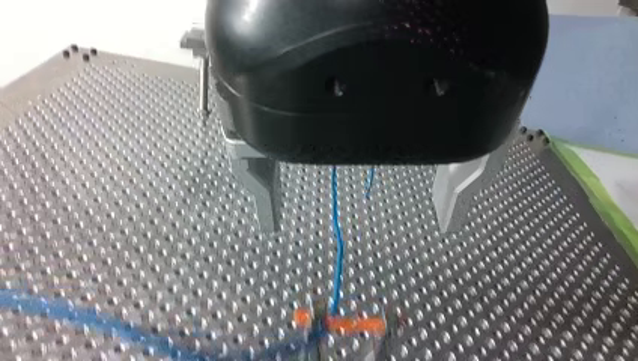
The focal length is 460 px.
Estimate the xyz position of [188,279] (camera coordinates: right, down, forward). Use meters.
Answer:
(-0.115, 0.075, 0.391)

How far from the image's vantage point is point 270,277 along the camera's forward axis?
0.409 m

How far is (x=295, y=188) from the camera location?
0.533 metres

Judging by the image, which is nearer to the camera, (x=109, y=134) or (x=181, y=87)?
(x=109, y=134)

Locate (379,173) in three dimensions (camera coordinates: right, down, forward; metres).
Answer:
(0.075, -0.023, 0.603)

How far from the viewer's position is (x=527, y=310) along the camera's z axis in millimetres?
435

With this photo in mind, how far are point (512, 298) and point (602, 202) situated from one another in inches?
11.95

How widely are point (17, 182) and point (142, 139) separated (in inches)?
5.76

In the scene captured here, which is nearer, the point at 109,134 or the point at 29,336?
the point at 29,336

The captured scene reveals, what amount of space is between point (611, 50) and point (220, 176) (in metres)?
0.973

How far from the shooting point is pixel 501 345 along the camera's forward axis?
15.50 inches

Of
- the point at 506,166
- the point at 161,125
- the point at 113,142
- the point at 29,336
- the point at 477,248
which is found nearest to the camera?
the point at 29,336

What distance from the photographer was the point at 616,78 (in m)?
0.993

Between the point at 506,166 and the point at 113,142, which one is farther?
the point at 506,166

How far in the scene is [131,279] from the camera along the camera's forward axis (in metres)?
0.380

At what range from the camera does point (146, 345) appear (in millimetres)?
332

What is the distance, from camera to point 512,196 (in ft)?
2.021

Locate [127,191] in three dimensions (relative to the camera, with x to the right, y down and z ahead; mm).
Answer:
(-202, 1, 474)

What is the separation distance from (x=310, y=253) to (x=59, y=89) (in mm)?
444

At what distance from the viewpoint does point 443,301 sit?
42.3 centimetres

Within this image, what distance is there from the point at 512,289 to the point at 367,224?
0.519 ft

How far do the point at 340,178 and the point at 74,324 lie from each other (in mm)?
333

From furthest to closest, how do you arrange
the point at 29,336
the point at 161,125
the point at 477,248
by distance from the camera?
the point at 161,125 > the point at 477,248 > the point at 29,336
